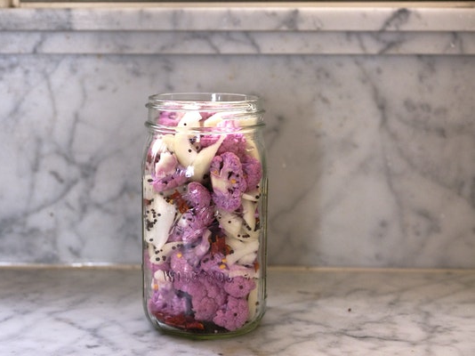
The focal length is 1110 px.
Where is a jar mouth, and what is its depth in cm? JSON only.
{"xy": [205, 101], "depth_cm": 84.9}
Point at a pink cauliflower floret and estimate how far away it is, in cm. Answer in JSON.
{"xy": [227, 181], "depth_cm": 78.8}
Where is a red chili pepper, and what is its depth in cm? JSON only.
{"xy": [180, 321], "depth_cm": 80.4}
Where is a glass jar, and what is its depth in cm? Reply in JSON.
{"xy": [205, 214], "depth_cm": 79.2}
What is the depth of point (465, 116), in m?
0.939
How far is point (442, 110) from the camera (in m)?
0.940
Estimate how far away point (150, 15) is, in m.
0.917
